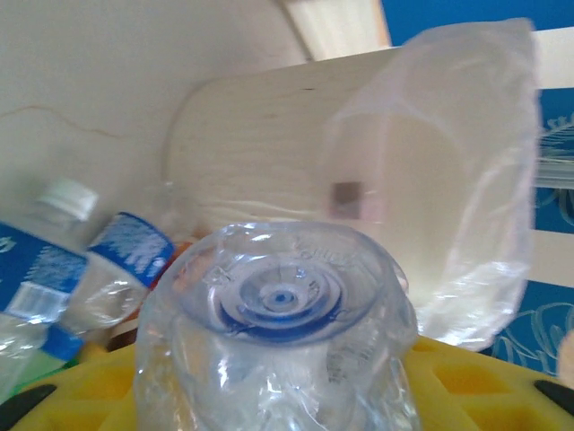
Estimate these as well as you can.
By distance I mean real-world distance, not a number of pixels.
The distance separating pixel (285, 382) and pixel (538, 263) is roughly 85.0 cm.
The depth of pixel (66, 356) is 25.6 cm.
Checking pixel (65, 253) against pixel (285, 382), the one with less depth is pixel (285, 382).
